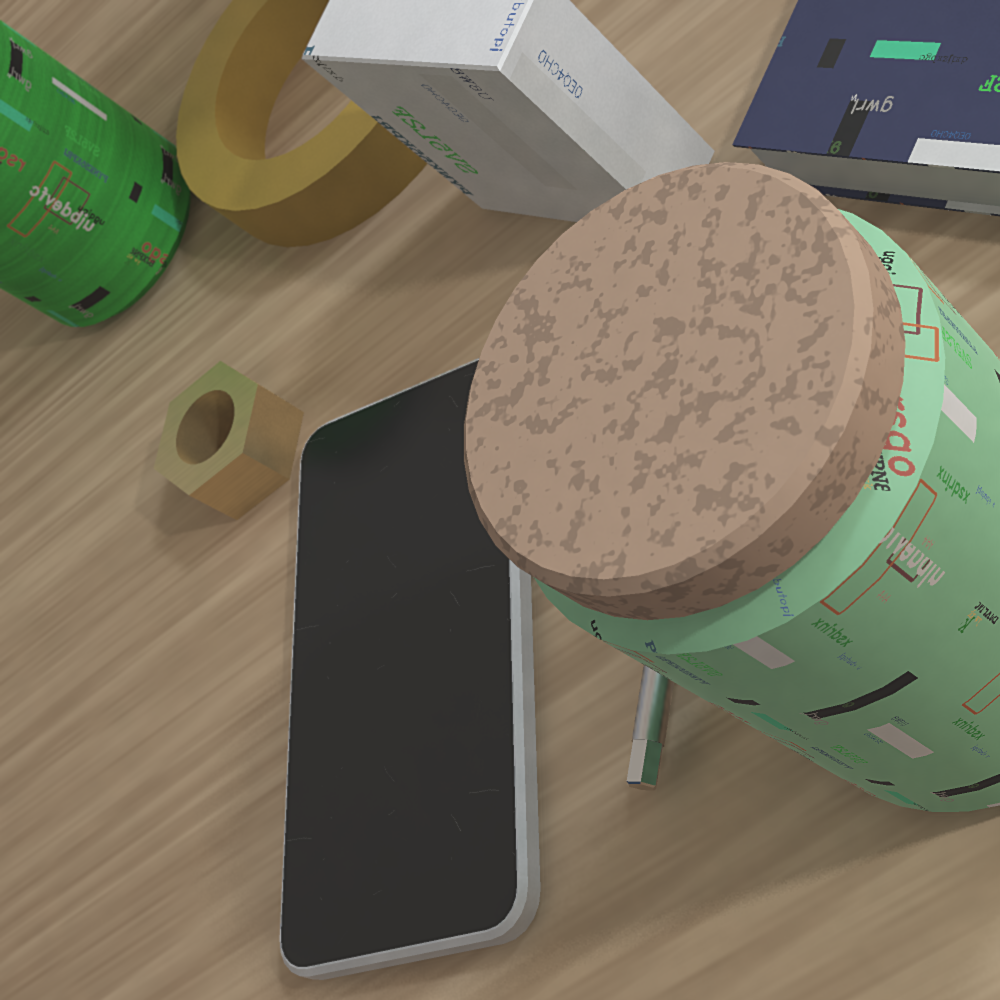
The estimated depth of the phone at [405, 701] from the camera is 17.0 inches.
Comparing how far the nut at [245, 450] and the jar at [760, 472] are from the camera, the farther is the nut.
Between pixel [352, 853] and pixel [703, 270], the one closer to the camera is pixel [703, 270].
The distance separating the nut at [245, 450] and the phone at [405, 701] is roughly 4.0 inches.
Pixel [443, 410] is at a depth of 18.3 inches.
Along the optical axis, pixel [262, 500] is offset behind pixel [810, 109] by 4.0 inches.
